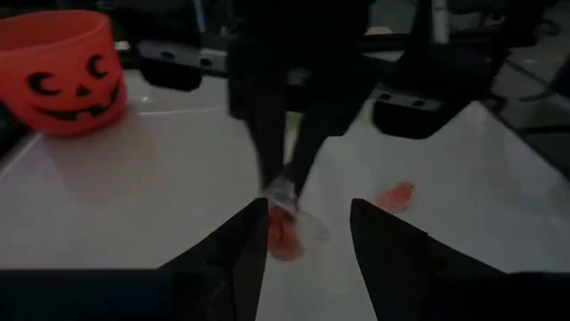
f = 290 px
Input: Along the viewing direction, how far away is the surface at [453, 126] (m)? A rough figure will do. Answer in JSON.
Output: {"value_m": 0.42}
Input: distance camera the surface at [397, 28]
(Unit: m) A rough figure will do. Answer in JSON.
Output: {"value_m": 0.69}
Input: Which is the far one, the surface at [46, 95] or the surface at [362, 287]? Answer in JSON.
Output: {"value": "surface at [46, 95]"}
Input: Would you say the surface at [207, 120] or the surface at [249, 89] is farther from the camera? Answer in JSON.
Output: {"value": "surface at [207, 120]"}
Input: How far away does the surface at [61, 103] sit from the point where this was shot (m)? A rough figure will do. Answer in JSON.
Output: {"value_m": 0.38}
